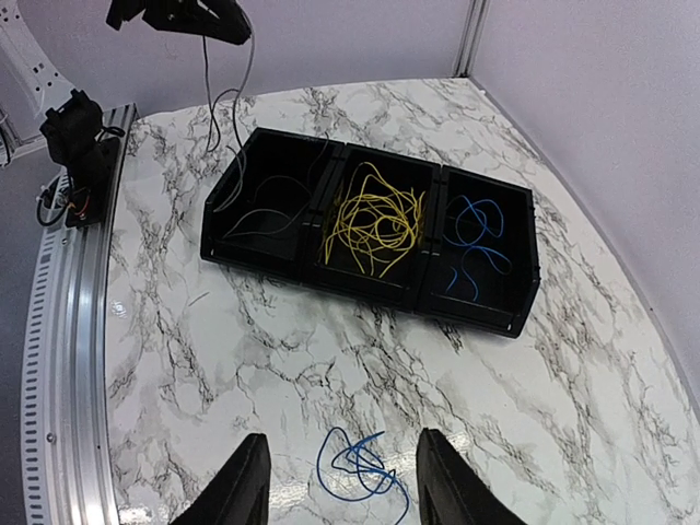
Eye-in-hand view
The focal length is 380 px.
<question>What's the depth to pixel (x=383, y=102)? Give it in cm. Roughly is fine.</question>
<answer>About 65 cm</answer>
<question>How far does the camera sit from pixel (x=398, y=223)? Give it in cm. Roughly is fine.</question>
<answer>About 44 cm</answer>
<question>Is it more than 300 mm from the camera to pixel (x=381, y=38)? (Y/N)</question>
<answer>Y</answer>
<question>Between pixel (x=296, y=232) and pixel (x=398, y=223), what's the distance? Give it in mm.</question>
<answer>About 124 mm</answer>
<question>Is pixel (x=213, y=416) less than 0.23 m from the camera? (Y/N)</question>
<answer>N</answer>
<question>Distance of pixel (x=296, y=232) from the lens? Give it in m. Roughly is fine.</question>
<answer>About 0.46 m</answer>
